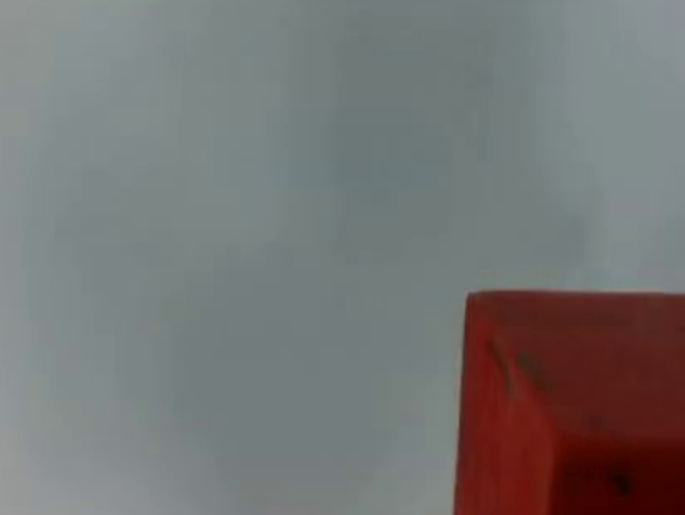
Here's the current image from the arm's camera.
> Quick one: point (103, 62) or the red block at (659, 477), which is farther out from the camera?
point (103, 62)
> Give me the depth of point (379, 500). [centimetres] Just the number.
21.6
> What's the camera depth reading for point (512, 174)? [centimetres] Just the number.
21.8
